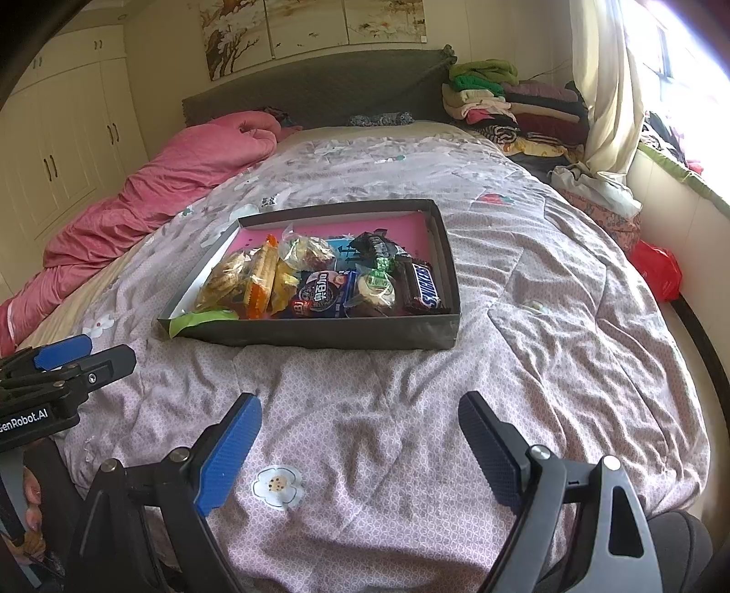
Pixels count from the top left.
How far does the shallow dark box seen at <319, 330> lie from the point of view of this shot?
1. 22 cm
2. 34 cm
1

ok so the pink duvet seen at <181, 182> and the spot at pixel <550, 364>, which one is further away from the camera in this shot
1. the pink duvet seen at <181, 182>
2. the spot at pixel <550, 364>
1

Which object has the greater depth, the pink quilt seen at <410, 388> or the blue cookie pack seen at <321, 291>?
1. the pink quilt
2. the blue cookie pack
2

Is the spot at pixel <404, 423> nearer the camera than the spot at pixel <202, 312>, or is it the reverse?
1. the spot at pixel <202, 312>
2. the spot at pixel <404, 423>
2

